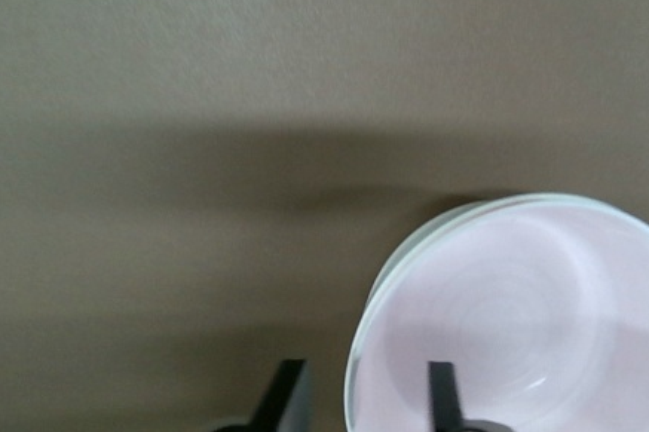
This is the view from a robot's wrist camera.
Prompt: The gripper tips — how far from the pink bowl at (562, 327) (cm)? A rough figure will do.
Response: 9 cm

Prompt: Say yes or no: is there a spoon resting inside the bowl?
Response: No, there is no spoon visible in the bowl.

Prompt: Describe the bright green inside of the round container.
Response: The inside of the round container isn't bright green; it's a pale pinkish white.

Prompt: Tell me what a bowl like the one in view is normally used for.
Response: Holding food.

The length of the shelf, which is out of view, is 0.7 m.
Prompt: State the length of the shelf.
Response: The shelf is 0.7 m long.

